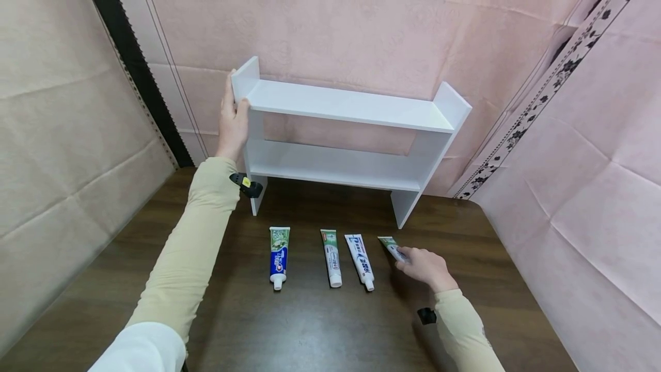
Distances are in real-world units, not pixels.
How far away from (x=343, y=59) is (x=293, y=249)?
1.624 ft

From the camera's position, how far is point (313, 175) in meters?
0.581

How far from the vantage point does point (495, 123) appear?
0.608 meters

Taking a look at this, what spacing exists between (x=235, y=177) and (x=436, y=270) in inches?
15.74

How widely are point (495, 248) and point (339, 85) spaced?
0.643 m

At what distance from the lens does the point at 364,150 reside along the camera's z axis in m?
0.699

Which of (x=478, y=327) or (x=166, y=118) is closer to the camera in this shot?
(x=478, y=327)

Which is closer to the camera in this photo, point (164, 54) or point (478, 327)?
point (478, 327)

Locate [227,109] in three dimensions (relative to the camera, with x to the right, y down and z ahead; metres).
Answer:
(-0.179, -0.145, 0.418)

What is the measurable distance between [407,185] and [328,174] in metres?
0.196

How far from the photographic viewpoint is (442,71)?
53.8cm

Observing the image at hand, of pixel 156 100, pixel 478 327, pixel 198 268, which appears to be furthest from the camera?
pixel 156 100

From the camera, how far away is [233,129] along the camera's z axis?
41.4 centimetres

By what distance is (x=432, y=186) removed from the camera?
804mm

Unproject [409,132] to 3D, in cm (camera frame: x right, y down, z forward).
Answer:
(20.5, -15.9, 64.9)

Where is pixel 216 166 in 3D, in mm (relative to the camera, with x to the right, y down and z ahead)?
(-179, -33, 378)

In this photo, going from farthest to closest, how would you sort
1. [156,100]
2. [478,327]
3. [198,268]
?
[156,100] → [478,327] → [198,268]

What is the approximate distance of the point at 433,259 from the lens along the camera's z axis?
19.08 inches

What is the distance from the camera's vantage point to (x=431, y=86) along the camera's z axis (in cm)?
55.6

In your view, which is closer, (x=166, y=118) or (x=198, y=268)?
(x=198, y=268)

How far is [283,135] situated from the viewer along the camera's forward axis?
0.687 metres

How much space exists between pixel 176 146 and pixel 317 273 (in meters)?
0.586

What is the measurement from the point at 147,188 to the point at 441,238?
835 millimetres
